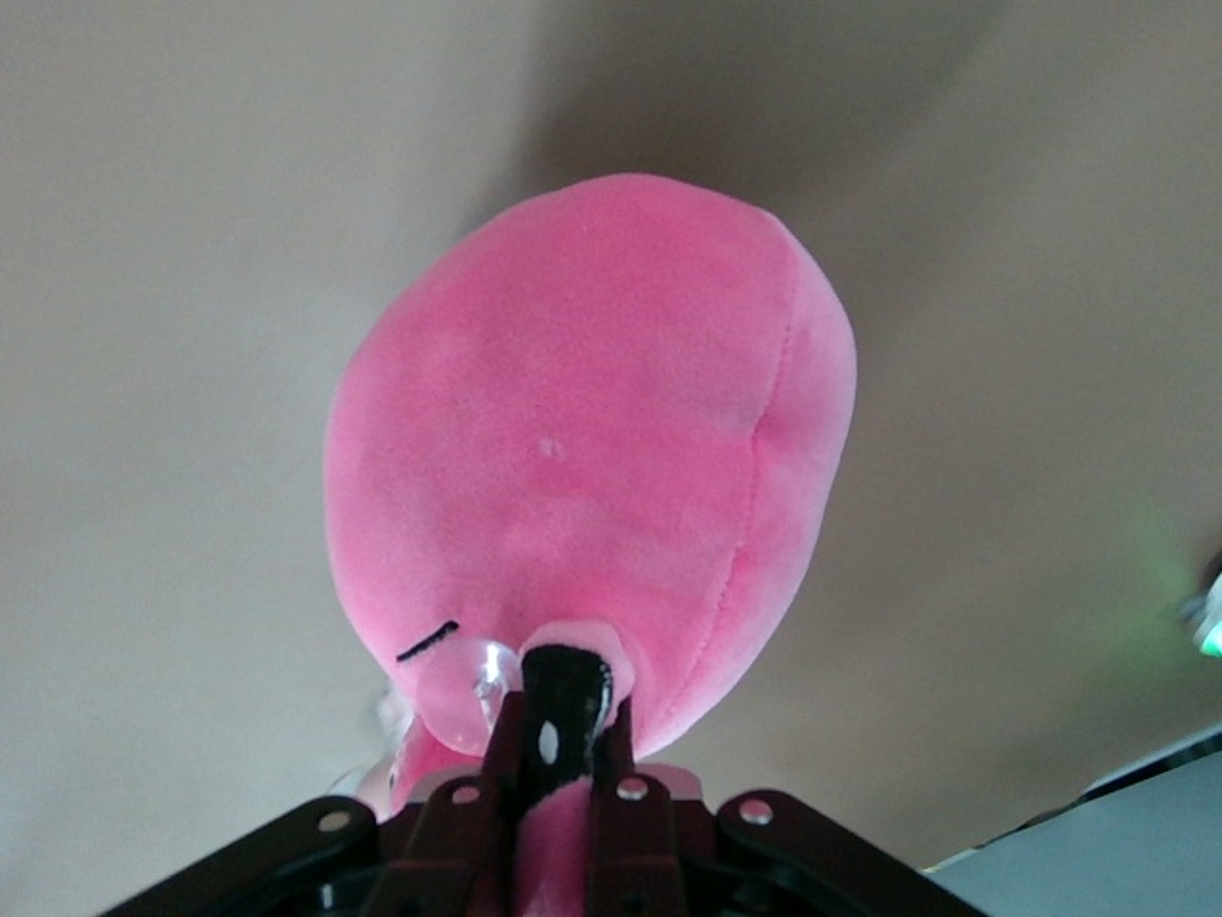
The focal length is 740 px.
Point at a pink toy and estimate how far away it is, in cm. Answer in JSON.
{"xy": [587, 430], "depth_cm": 15.6}
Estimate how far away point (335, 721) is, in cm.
69.2
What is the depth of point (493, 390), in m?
0.202
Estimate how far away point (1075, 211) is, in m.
0.344
